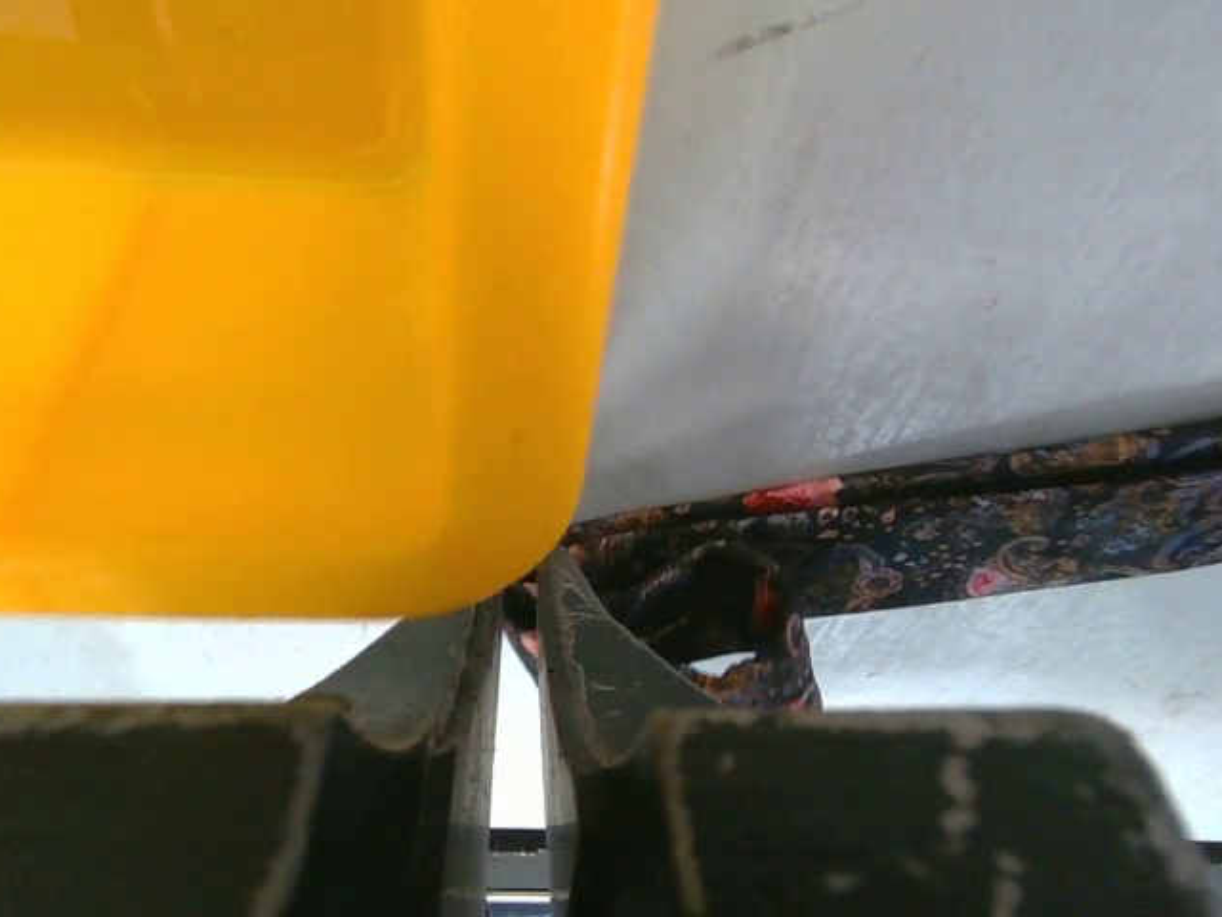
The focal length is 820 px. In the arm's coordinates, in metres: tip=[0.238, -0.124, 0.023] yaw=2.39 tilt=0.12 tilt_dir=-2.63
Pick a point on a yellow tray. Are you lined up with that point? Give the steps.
Yellow tray: pixel (167, 256)
Going straight down, the gripper lands at: (513, 497)
Gap right in the image ~ -0.043 m
Gap up in the image ~ 0.064 m
Image right, in the arm's axes = (cos(yaw), sin(yaw)) = (cos(2.39), sin(2.39)) = (-0.731, 0.683)
Image up, in the arm's axes = (-sin(yaw), cos(yaw)) = (-0.683, -0.731)
Move = gap right * image right + gap up * image up = -0.043 * (-0.731, 0.683) + 0.064 * (-0.683, -0.731) = (-0.012, -0.076) m
Goal = tip + move = (0.238, -0.124) + (-0.012, -0.076) = (0.226, -0.200) m
Length of the move = sqrt((-0.012)**2 + (-0.076)**2) = 0.077 m
Lined up (within 0.02 m)? 0.077 >= 0.02, so no
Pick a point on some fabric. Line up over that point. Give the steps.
Fabric: pixel (1194, 495)
Going straight down, the gripper lands at: (513, 497)
Gap right in the image ~ 0.126 m
Gap up in the image ~ 0.007 m
Image right, in the arm's axes = (cos(yaw), sin(yaw)) = (cos(2.39), sin(2.39)) = (-0.731, 0.683)
Image up, in the arm's axes = (-sin(yaw), cos(yaw)) = (-0.683, -0.731)
Move = gap right * image right + gap up * image up = 0.126 * (-0.731, 0.683) + 0.007 * (-0.683, -0.731) = (-0.097, 0.081) m
Goal = tip + move = (0.238, -0.124) + (-0.097, 0.081) = (0.141, -0.043) m
Length of the move = sqrt((-0.097)**2 + 0.081**2) = 0.126 m
Lined up to begin with (within 0.02 m)? 0.126 >= 0.02, so no
